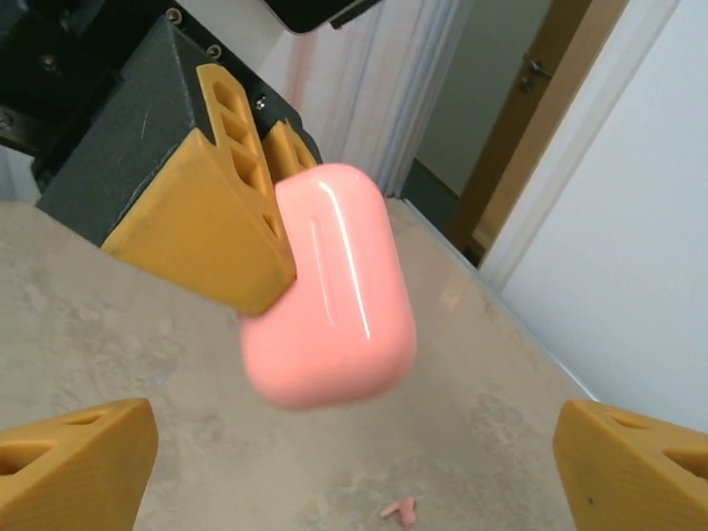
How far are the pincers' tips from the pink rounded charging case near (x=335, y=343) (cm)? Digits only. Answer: 1.7
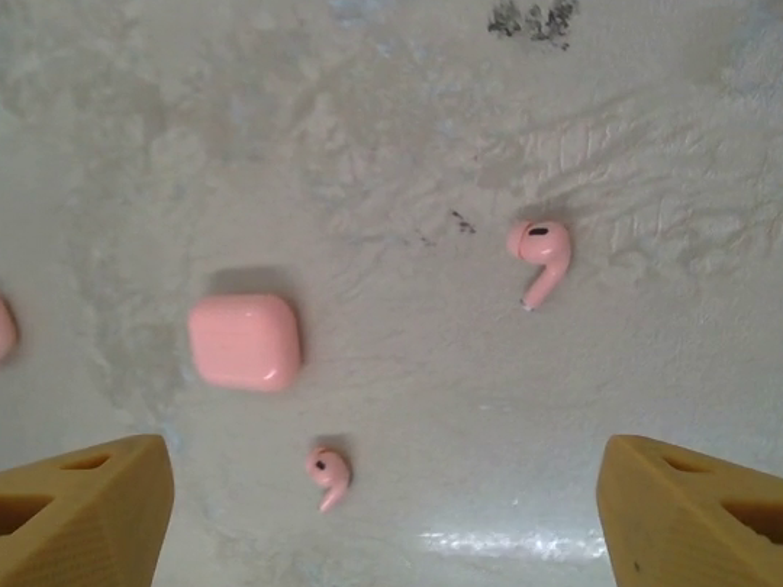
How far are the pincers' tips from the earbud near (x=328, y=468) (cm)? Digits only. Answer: 16.7
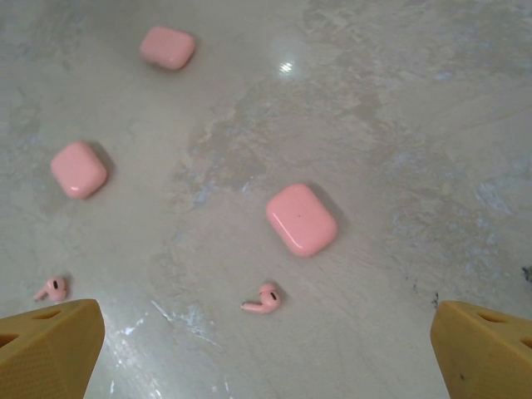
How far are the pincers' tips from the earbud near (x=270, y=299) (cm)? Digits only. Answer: 16.9
